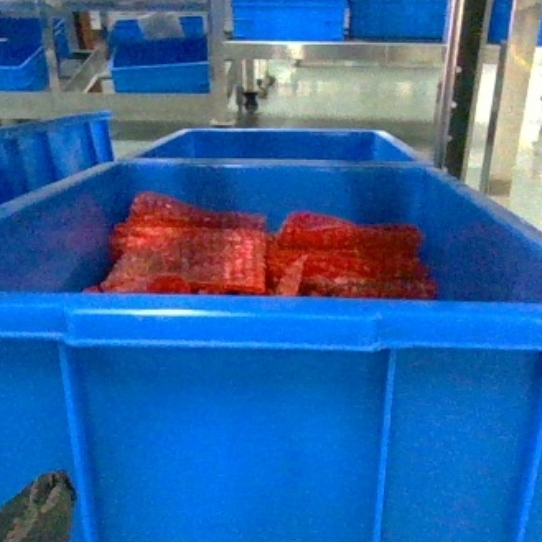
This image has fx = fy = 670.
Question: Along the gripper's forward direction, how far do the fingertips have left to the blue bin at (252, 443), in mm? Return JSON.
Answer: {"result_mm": 161}

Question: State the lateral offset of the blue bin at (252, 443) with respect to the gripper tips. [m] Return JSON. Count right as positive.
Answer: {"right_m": -0.022}

